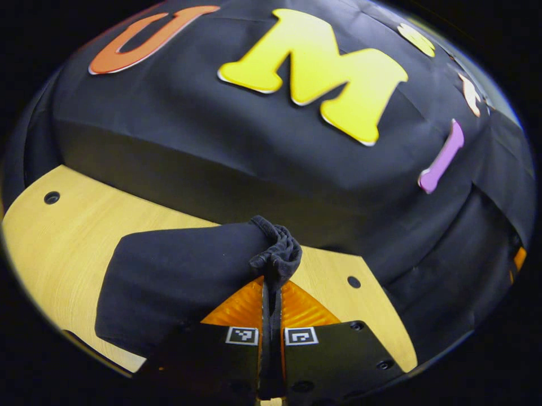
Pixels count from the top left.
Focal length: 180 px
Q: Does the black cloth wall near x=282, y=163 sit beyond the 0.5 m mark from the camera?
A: Nope
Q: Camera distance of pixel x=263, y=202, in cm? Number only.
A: 38.5
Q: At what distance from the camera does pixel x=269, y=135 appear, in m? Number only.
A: 0.297
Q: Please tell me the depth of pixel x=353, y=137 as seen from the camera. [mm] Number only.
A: 320
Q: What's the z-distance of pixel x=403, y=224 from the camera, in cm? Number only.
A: 51.1
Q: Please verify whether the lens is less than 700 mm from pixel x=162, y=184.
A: Yep
